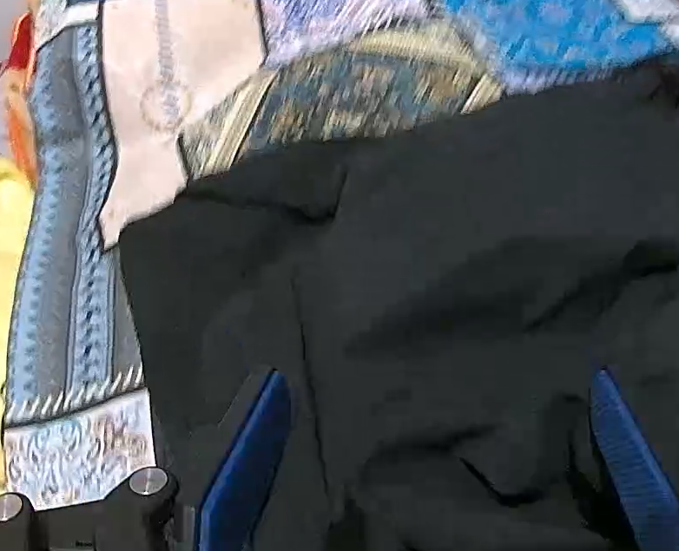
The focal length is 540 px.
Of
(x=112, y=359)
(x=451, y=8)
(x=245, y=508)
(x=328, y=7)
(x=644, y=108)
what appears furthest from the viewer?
(x=328, y=7)

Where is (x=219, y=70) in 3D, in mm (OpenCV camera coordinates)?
(-123, -195, 482)

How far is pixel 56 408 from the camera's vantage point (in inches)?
12.38

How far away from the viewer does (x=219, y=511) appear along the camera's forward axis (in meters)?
0.07

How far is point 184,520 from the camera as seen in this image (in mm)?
72

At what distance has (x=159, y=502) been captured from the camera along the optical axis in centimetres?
7.3

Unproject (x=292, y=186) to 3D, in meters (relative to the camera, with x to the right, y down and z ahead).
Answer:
(-0.029, -0.053, 0.314)

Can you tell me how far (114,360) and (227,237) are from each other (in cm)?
11.9

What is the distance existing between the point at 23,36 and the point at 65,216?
0.815 feet

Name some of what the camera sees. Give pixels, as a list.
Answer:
- blue patchwork quilt [353, 28]
- large black garment [527, 288]

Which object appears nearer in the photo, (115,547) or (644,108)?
(115,547)

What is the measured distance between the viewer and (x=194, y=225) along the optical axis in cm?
33.6

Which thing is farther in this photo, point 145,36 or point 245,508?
point 145,36

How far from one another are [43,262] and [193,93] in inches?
8.17

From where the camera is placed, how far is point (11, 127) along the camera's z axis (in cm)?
44.9

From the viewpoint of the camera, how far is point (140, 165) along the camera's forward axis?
0.44 metres

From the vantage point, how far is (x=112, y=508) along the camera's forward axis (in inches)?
2.83

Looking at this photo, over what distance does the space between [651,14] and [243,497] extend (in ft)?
2.02
